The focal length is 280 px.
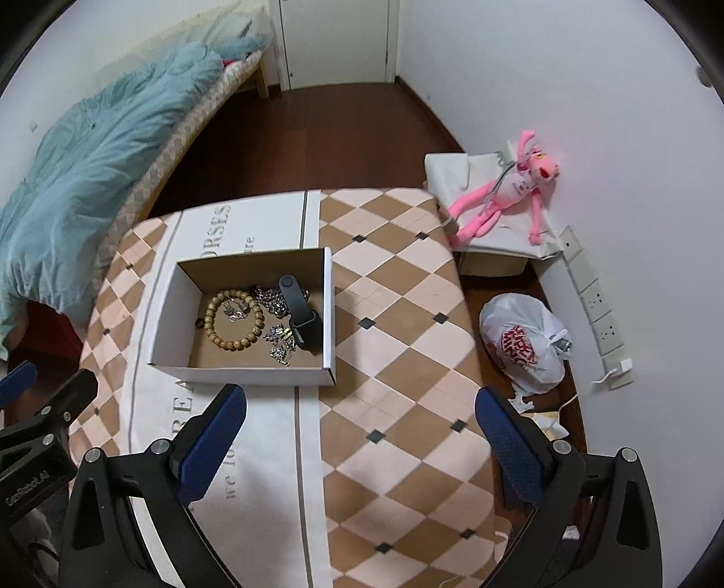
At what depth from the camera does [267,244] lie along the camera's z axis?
1.162 ft

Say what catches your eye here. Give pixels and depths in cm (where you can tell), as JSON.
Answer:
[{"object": "wooden bead bracelet", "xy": [234, 321]}, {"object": "pink plush toy", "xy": [512, 195], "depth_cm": 66.5}, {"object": "open cardboard box", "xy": [245, 374], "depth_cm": 22.4}, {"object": "wall power strip", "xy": [597, 308], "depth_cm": 50.6}, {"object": "checked cloth", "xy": [398, 317], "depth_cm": 30.5}, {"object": "black smartwatch", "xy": [299, 312], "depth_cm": 25.3}]

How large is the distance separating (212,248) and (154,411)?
236 millimetres

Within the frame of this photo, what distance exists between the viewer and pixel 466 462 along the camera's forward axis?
0.758 ft

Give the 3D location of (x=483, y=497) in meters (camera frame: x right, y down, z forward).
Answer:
(0.123, 0.190, 0.212)

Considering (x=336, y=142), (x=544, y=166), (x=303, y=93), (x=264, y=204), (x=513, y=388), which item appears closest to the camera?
(x=264, y=204)

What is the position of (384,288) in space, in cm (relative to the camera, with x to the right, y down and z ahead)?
(2.9, -2.3, 32.2)

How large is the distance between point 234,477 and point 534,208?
879 millimetres

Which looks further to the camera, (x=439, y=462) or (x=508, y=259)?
(x=508, y=259)

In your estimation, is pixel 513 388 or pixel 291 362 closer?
pixel 291 362

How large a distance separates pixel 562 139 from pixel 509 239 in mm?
343

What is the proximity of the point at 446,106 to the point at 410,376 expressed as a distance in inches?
57.14

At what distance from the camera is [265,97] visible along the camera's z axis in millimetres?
1647

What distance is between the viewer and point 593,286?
0.515 metres

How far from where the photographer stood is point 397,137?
1.274 m

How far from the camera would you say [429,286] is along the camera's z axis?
323mm

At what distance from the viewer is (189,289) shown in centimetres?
28.5

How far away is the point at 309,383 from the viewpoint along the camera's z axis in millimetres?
255
